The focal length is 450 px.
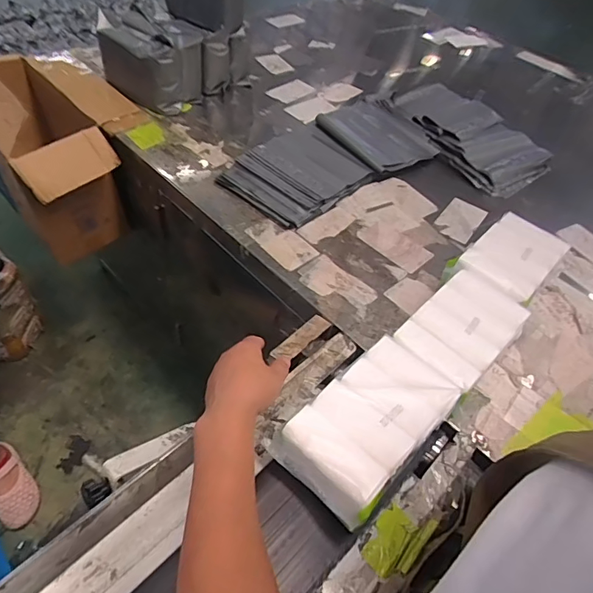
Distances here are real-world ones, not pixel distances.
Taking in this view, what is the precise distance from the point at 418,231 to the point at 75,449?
1174 mm

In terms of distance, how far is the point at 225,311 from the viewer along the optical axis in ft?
4.240

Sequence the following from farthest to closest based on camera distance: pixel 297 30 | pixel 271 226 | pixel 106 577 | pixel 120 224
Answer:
pixel 297 30
pixel 120 224
pixel 271 226
pixel 106 577

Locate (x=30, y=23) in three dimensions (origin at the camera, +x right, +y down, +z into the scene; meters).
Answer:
(-1.275, -1.307, 2.153)

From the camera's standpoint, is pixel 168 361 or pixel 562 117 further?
pixel 168 361

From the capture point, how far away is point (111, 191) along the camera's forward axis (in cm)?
108.8

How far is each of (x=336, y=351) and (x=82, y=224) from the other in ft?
2.514

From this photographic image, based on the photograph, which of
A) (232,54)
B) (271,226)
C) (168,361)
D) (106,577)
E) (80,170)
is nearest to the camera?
(106,577)

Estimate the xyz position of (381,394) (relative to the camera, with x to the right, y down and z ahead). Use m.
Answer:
(0.102, 0.118, 0.542)

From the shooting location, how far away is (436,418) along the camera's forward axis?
528 mm

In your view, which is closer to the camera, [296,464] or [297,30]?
[296,464]

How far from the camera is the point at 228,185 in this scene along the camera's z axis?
0.902 m

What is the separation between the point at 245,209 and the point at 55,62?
715 mm

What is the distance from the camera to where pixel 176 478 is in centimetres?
53.6

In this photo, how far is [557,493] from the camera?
27.2cm

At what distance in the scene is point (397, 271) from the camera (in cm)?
79.3

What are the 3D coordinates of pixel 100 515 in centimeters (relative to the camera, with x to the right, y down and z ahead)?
(-21.6, 24.2, 49.6)

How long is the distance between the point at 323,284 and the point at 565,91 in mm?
922

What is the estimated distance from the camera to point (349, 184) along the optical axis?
2.981ft

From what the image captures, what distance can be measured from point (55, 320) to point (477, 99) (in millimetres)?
1487

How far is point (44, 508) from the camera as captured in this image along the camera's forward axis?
1.245 m

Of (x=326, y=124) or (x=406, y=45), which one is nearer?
(x=326, y=124)

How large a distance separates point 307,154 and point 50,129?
2.341 feet
